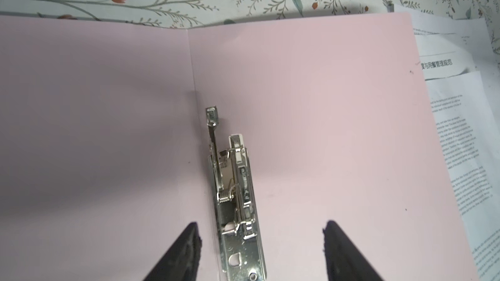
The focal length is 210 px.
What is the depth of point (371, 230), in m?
0.204
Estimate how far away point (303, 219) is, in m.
0.187
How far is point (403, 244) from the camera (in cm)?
20.9
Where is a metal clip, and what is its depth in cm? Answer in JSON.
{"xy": [243, 262], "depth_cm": 16.4}
